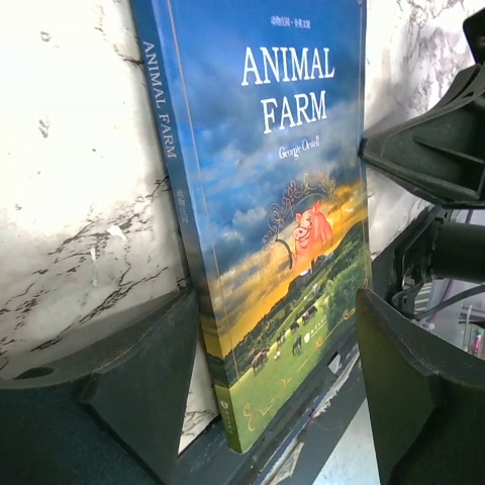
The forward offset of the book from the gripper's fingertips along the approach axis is six centimetres.
